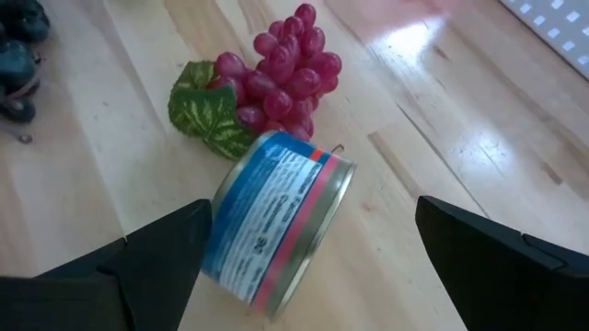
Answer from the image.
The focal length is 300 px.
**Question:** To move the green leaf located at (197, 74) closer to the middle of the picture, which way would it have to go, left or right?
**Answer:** right

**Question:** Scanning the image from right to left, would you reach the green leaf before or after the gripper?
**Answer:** after

